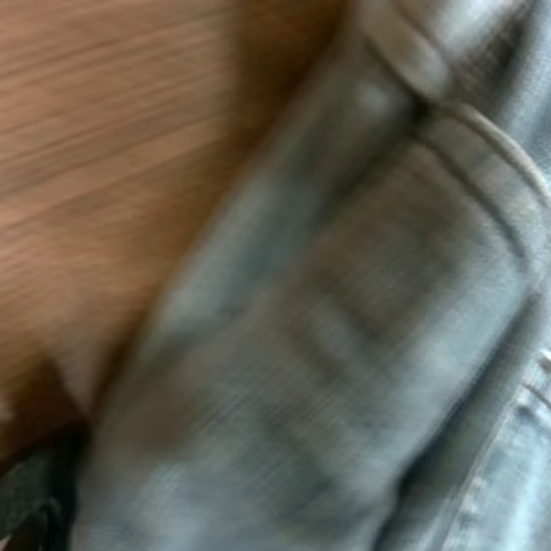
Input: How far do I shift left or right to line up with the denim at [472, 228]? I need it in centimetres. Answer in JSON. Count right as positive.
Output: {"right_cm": 3.1}
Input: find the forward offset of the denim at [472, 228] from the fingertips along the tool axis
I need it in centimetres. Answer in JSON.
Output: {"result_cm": 2.8}
